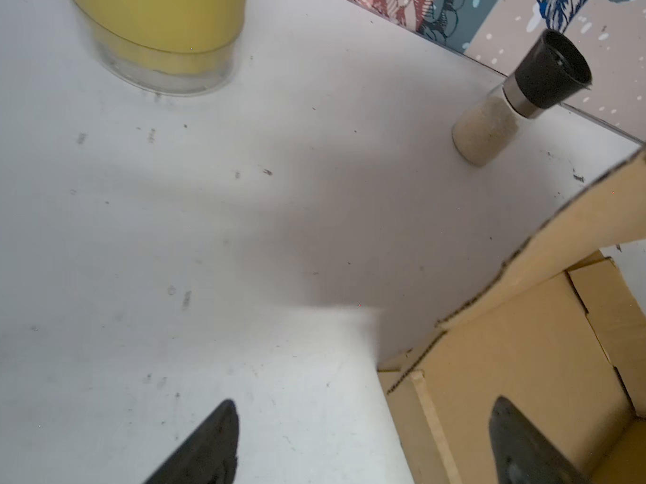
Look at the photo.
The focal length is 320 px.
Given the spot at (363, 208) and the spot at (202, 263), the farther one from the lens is the spot at (363, 208).
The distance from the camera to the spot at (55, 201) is 21.7 cm.
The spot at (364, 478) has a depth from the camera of 21.5 cm.
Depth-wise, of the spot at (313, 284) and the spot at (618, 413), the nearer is the spot at (313, 284).
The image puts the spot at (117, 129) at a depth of 24.4 cm.
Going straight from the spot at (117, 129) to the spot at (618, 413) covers 51.3 cm.
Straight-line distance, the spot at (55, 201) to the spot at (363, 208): 21.2 cm.
